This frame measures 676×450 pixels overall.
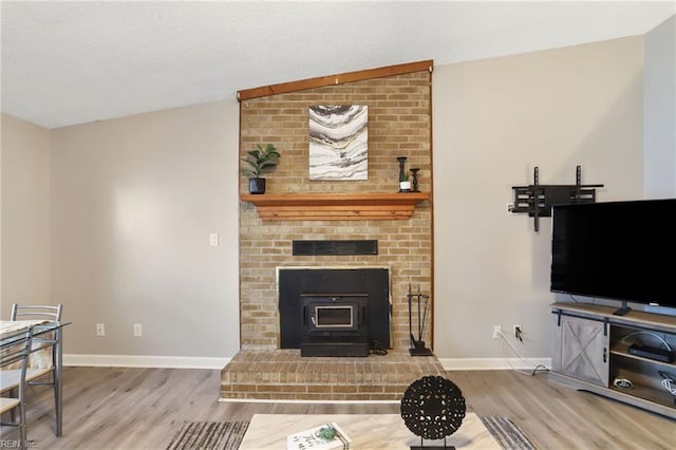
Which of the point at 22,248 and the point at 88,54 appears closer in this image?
the point at 88,54

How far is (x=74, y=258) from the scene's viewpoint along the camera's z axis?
3490 mm

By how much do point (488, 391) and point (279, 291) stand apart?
1974mm

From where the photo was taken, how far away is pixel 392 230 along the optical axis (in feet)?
11.2

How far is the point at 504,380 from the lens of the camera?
3.13 meters

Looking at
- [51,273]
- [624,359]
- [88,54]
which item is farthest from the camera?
[51,273]

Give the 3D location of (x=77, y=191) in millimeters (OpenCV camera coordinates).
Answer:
(-2511, -321, 3490)

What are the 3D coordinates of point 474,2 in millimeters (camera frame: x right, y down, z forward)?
(942, -1531, 2492)

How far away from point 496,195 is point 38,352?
151 inches

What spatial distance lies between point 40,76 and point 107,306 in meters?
2.06

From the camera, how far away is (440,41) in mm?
2998

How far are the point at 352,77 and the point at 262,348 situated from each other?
2655 mm

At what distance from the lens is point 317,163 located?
11.1 feet

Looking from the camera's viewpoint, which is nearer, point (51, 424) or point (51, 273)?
point (51, 424)

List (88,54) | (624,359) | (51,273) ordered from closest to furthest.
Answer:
(88,54)
(624,359)
(51,273)

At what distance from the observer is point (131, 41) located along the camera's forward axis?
235 centimetres

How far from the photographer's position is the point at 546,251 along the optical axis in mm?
3389

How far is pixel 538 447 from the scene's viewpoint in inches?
85.7

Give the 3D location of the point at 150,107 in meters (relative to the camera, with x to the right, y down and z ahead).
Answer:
(-1.75, -1.10, 3.38)

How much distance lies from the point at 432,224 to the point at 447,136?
841mm

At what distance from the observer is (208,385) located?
3.08 m

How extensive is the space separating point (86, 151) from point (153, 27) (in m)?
1.86

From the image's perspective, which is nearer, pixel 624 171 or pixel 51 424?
pixel 51 424
